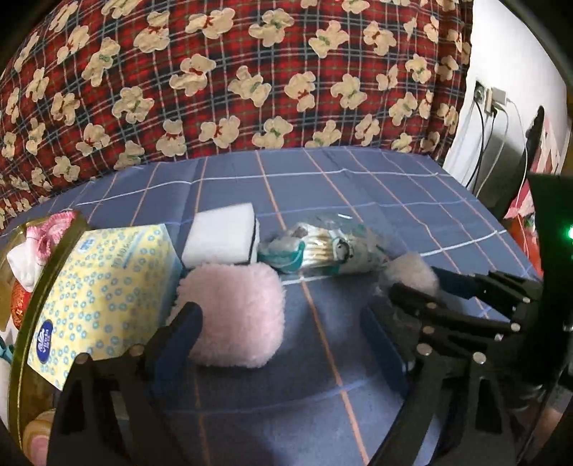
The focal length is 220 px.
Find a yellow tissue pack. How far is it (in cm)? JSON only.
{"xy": [107, 283], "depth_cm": 9.7}
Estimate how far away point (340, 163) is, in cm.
34.7
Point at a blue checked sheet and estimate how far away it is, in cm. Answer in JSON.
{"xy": [358, 201], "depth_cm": 26.6}
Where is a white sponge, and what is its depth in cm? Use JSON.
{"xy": [224, 235], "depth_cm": 16.1}
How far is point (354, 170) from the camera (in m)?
0.34
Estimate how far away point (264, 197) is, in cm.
26.5
